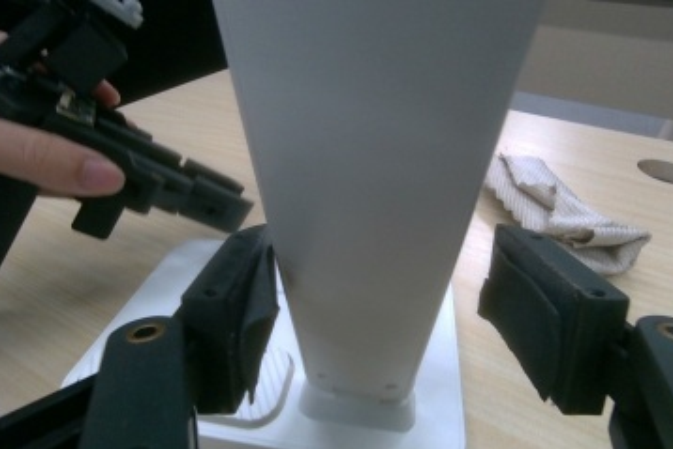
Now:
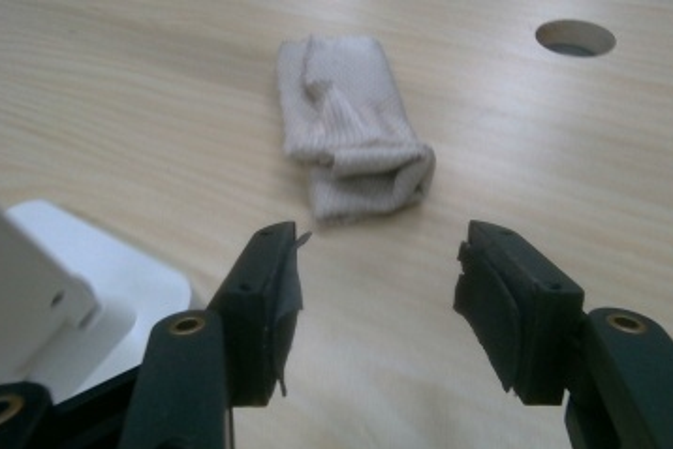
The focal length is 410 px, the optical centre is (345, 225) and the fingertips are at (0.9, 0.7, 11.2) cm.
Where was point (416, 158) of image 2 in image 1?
[644, 236]
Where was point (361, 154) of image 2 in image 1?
[610, 231]
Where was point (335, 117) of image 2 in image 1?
[568, 207]
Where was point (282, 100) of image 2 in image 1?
[502, 194]
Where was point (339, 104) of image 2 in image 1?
[567, 198]
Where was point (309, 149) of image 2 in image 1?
[563, 225]
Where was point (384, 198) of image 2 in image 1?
[613, 264]
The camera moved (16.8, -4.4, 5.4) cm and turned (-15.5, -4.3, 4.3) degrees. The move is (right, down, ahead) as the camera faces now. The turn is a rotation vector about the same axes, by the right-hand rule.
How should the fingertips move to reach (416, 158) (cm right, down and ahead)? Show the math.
In image 1: (644, 236)
Lens distortion: small
With the camera's turn undone = (644, 236) rotated by (15.5, 4.3, -4.3) degrees = (703, 94)
Parallax in x = 703 - 416 = 287 px
Pixels from centre = 703 - 345 = 358 px
Depth = (focal length · move right - pixels from centre · move ahead) / parallax = (410 · 16.8 - 358 · 5.4) / 287 = (6888 - 1933.2) / 287 = 4954.8 / 287 = 17.3 cm
Right of the camera = (x - centre x) · depth / focal length = (416 - 345) · 17.3 / 410 = 3.0 cm
Down from the camera = (y - centre y) · depth / focal length = (158 - 225) · 17.3 / 410 = -2.8 cm
From the fingertips = (right, down, depth) - fingertips = (3.0, -2.8, 17.3) - (0.9, 0.7, 11.2) = (2.1, -3.5, 6.1) cm
Would the fingertips close on that exact spot? no
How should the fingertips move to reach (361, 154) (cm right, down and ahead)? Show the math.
In image 1: (610, 231)
Lens distortion: small
With the camera's turn undone = (610, 231) rotated by (15.5, 4.3, -4.3) degrees = (664, 91)
Parallax in x = 664 - 361 = 303 px
Pixels from centre = 664 - 345 = 319 px
Depth = (focal length · move right - pixels from centre · move ahead) / parallax = (410 · 16.8 - 319 · 5.4) / 303 = (6888 - 1722.6) / 303 = 5165.4 / 303 = 17.0 cm
Right of the camera = (x - centre x) · depth / focal length = (361 - 345) · 17.0 / 410 = 0.7 cm
Down from the camera = (y - centre y) · depth / focal length = (154 - 225) · 17.0 / 410 = -2.9 cm
From the fingertips = (right, down, depth) - fingertips = (0.7, -2.9, 17.0) - (0.9, 0.7, 11.2) = (-0.2, -3.6, 5.8) cm
Would the fingertips close on that exact spot? no
